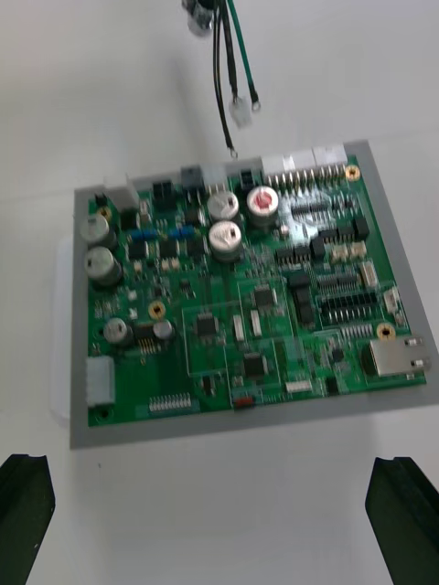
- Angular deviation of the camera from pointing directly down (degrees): 21
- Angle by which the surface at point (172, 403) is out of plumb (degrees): 88
